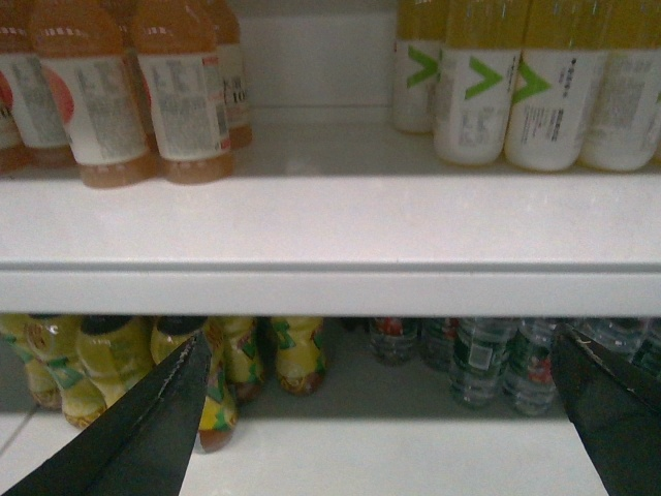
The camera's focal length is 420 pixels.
- How far does pixel (124, 336) sit from pixel (557, 296)? Report lengths in cm.
- 36.6 cm
- Quick check: how far is pixel (437, 45) from pixel (474, 375)? Report lengths in cm.
- 37.1 cm
- Can you tell me which is farther away, pixel (557, 296) or pixel (124, 336)?
- Pixel (124, 336)
- Not the pixel distance, the real one: how far is pixel (457, 346) from pixel (580, 63)? Report lengths in cm.
- 30.9 cm
- pixel (580, 63) further from lens than pixel (261, 453)
Answer yes or no.
- No
- What's the distance from my viewpoint to pixel (437, 45)? Report lengths in cm.
- 44.0 cm
- How far back from the lens is pixel (474, 375)? Report lengths in cm.
- 48.3 cm
